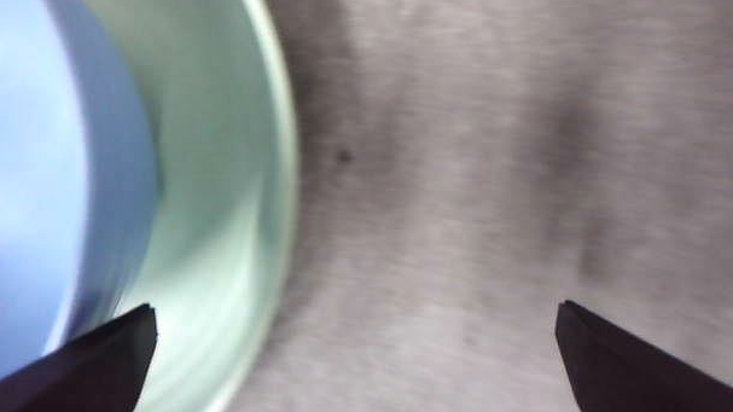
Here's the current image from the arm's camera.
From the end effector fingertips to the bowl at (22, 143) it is 0.12 m.
